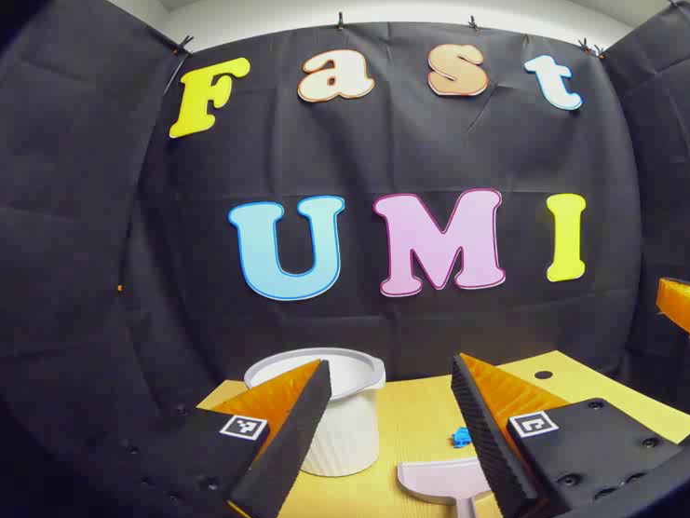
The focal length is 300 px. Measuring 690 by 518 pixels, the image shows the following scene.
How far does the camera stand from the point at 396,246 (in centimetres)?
70.5

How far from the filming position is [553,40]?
56.9cm

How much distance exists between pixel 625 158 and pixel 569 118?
0.272 metres

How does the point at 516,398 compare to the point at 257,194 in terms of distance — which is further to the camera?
the point at 257,194

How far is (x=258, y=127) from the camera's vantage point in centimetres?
72.6

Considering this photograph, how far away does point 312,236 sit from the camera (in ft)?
2.406

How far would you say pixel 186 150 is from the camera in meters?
0.754

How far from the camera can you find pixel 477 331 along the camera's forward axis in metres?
0.706

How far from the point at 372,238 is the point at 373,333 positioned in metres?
0.274

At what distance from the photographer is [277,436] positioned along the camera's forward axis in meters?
0.081

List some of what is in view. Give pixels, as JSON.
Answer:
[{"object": "pale pink dustpan", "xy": [441, 482]}, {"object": "white ribbed garbage bin", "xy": [344, 420]}, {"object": "yellow desktop", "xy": [406, 415]}]

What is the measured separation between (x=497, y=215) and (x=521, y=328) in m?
0.362

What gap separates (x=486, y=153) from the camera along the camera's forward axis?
2.169 feet

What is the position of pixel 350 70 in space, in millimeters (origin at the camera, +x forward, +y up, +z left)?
(673, 590, 3)

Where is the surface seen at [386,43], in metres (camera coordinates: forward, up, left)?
(0.656, 0.720, -0.099)

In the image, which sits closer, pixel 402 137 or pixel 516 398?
pixel 516 398

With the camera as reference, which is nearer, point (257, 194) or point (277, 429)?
point (277, 429)

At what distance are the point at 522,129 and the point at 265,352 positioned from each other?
3.302 feet
